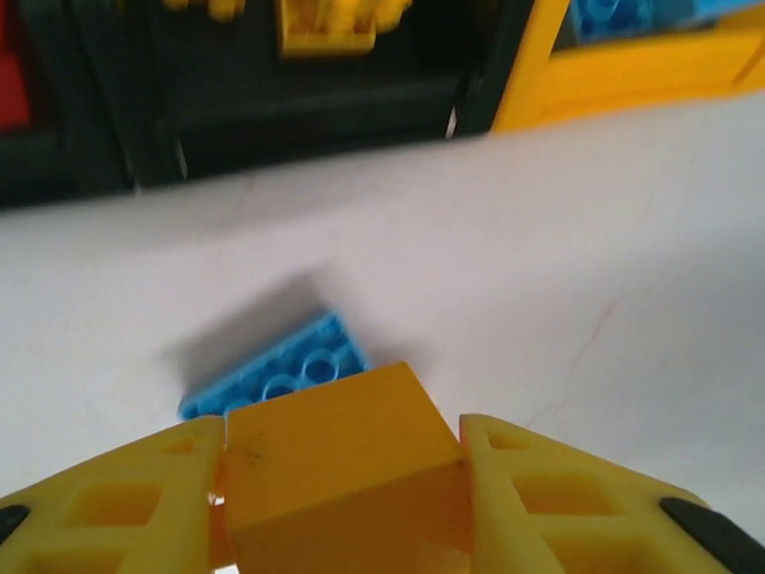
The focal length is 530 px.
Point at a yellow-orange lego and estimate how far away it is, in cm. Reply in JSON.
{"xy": [333, 439], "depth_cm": 8.5}
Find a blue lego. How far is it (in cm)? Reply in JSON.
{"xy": [279, 378], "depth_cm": 18.4}
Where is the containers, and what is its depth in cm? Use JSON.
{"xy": [306, 115], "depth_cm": 16.3}
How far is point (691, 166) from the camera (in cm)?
24.0
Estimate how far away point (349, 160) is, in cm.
20.9
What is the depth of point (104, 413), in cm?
19.4
